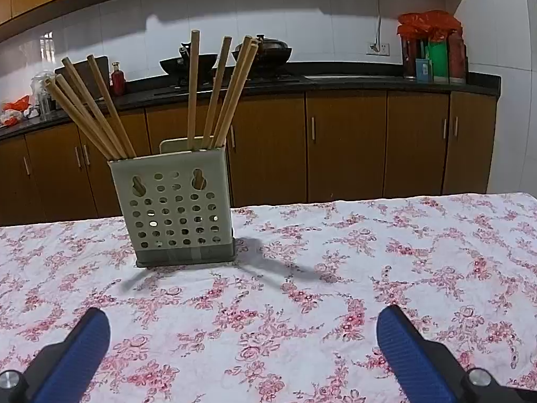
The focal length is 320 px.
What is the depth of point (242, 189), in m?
1.64
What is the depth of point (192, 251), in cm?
40.1
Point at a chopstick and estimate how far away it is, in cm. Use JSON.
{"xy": [101, 123], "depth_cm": 30.8}
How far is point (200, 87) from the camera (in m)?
1.53
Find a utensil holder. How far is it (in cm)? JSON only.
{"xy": [171, 194], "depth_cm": 36.3}
